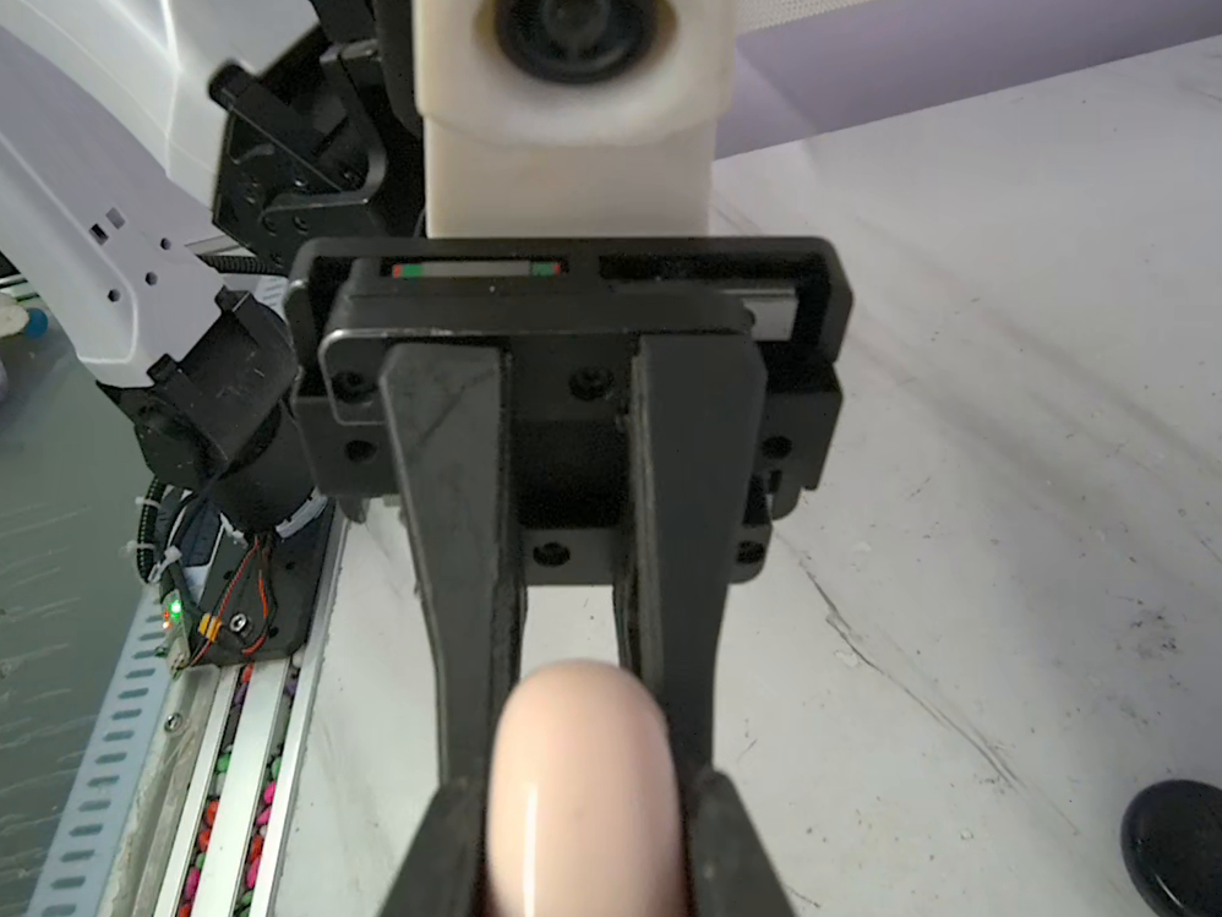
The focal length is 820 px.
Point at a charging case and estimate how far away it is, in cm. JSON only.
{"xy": [573, 861], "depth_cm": 7.4}
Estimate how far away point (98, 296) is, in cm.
37.5
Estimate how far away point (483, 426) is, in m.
0.124
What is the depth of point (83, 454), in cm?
61.5
